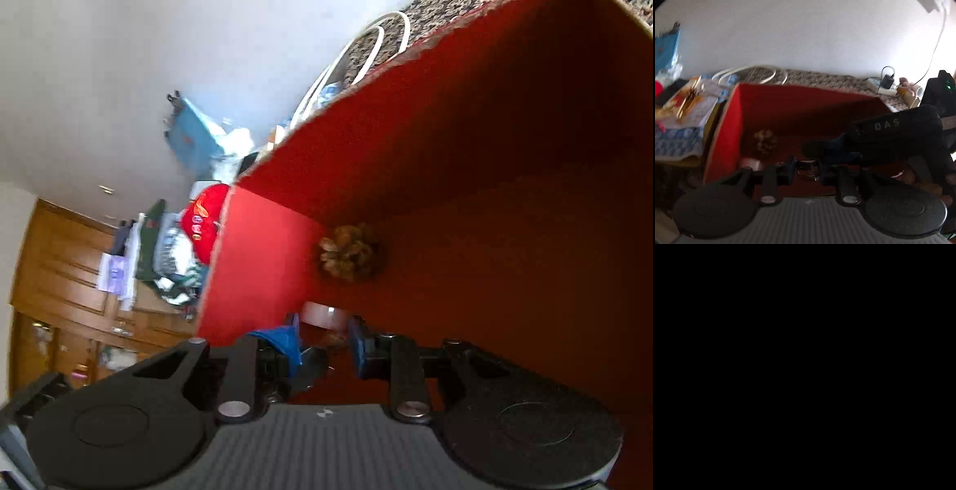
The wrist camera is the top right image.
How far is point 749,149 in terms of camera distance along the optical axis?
249 mm

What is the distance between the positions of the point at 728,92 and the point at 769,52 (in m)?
0.264

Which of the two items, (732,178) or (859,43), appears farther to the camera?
(859,43)

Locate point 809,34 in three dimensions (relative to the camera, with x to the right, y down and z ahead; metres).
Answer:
(-0.001, -0.383, 0.504)

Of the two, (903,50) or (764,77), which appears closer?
(764,77)

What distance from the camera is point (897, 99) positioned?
0.614m

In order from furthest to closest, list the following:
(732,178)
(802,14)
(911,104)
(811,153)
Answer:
(911,104), (802,14), (811,153), (732,178)

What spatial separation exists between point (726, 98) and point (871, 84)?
2.013ft

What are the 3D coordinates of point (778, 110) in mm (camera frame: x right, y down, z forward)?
(-58, -28, 253)

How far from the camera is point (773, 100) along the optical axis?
0.237m

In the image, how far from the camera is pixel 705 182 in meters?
0.083

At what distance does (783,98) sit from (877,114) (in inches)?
7.91

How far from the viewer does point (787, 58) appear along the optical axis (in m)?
0.562

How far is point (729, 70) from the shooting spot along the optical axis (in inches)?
19.69

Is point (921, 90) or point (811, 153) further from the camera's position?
point (921, 90)

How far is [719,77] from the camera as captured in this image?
44.4cm

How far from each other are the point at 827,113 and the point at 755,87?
0.147 m

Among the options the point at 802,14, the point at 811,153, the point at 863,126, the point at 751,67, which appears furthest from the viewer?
the point at 751,67

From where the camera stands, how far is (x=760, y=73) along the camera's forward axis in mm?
509

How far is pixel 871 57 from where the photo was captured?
0.622 metres

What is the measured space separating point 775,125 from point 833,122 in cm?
12.5

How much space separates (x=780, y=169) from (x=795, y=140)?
202mm

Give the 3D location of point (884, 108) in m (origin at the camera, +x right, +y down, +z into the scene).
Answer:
(0.156, -0.035, 0.263)
